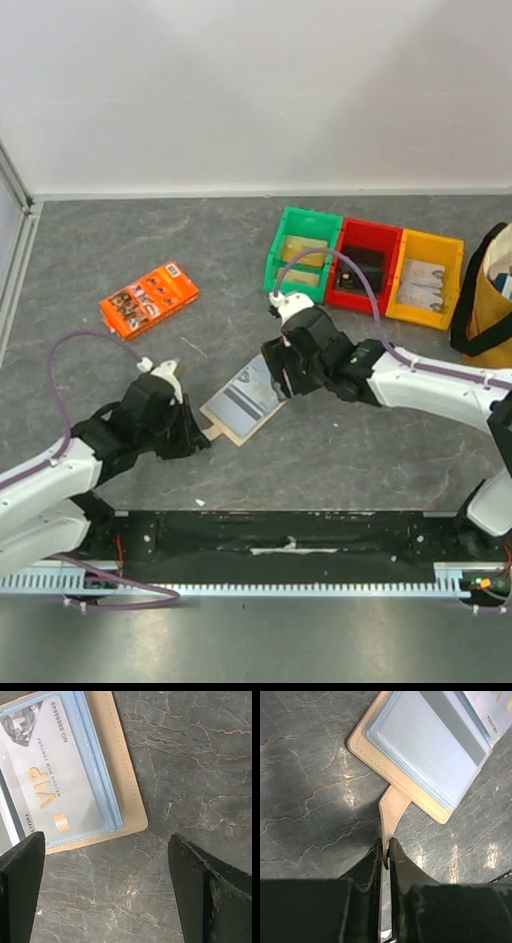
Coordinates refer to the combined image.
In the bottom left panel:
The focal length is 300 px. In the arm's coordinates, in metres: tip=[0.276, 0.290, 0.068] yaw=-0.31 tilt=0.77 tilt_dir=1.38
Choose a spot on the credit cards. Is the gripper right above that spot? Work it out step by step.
Credit cards: at (49, 779)
Spot straight below the gripper: (114, 821)
Gap right in the picture ≈ -0.045 m
Gap up in the picture ≈ 0.028 m
Picture right, in the arm's axes = (cos(yaw), sin(yaw)) = (cos(-0.31), sin(-0.31)) = (0.952, -0.305)
Picture up, in the arm's axes = (-sin(yaw), cos(yaw)) = (0.305, 0.952)
Move = gap right × picture right + gap up × picture up = -0.045 × (0.952, -0.305) + 0.028 × (0.305, 0.952) = (-0.034, 0.040) m
New position = tip + move = (0.276, 0.290) + (-0.034, 0.040) = (0.242, 0.330) m
Distance to move = √((-0.034)² + 0.040²) = 0.052 m
Lined up (within 0.02 m)? 0.052 ≥ 0.02, so no
